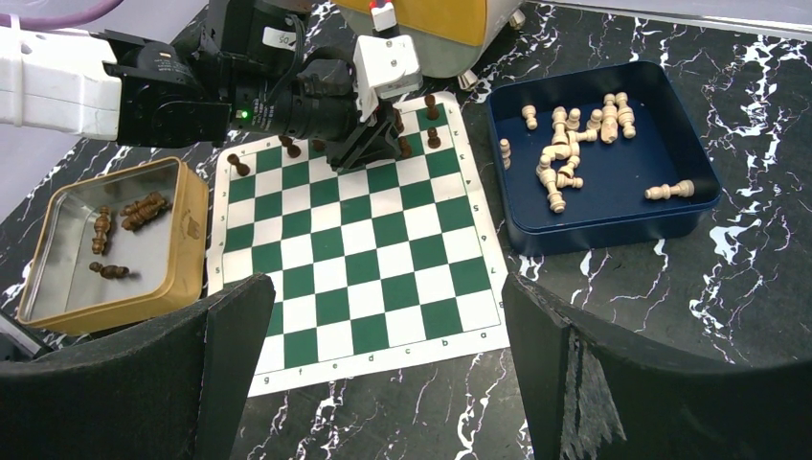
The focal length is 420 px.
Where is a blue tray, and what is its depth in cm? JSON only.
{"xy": [633, 155], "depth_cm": 44.7}
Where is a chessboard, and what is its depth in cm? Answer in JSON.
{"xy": [371, 241], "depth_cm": 46.5}
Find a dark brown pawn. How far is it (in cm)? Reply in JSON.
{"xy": [243, 170], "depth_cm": 54.2}
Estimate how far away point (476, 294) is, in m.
0.415
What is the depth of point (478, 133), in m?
0.505
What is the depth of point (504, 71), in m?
0.544
